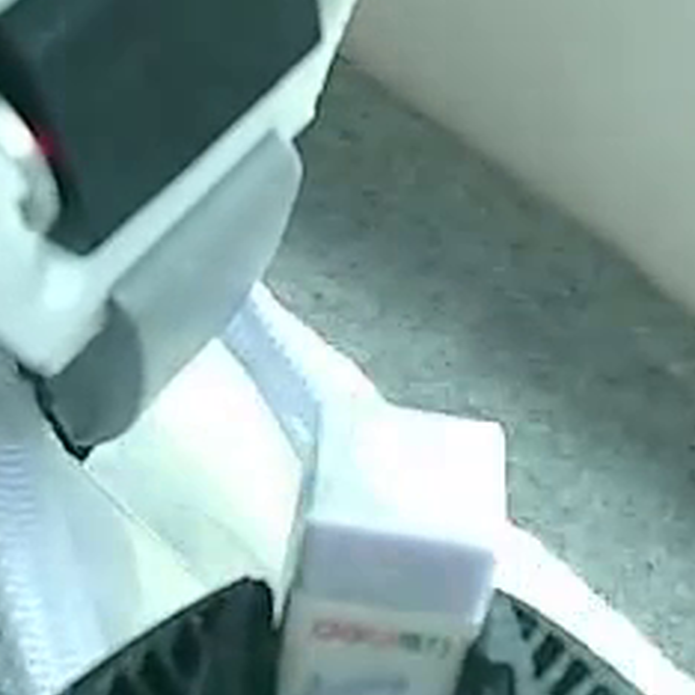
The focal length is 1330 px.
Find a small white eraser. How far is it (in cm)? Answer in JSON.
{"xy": [405, 485], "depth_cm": 11.8}
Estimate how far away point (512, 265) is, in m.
0.497
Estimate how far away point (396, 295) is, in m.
0.468
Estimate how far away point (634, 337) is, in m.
0.481
